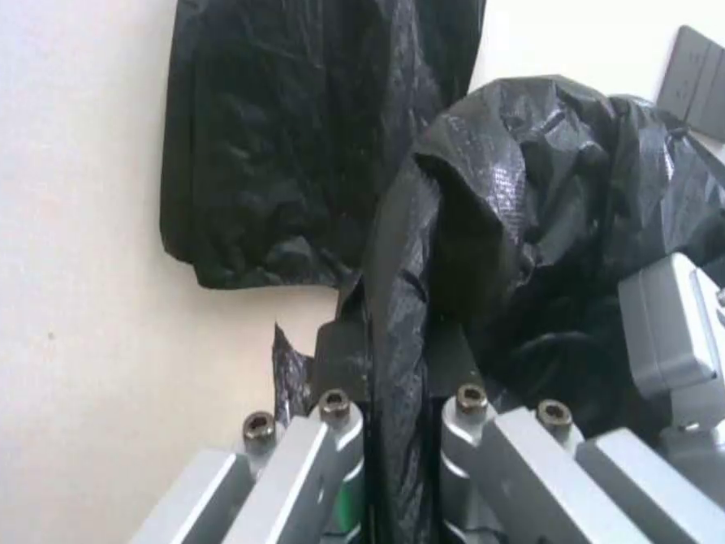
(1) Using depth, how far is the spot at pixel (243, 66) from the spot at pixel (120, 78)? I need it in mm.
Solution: 114 mm
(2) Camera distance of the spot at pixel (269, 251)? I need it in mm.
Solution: 414 mm
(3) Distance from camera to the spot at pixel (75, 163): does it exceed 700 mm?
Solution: no
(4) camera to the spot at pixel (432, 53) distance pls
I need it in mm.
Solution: 427 mm
